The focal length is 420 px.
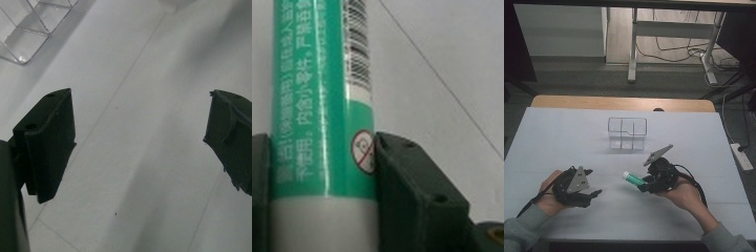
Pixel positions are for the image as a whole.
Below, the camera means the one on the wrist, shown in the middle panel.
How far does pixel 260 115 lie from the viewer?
0.155 meters

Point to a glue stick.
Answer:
(320,107)

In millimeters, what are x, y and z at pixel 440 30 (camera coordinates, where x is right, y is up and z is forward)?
(22, 36, 169)

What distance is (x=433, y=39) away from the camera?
0.168 m

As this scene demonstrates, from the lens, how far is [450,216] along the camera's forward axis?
0.234 ft

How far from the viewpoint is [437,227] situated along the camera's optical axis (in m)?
0.071

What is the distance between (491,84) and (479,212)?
0.151 ft

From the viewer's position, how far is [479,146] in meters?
0.156

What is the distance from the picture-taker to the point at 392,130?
156 millimetres

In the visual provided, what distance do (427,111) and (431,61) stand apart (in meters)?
0.020

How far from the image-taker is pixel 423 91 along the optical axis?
16.1 cm

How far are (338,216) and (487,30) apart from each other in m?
0.116

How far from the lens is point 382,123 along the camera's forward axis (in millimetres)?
157

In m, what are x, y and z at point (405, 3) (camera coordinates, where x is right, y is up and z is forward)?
(0.010, 0.048, 0.172)
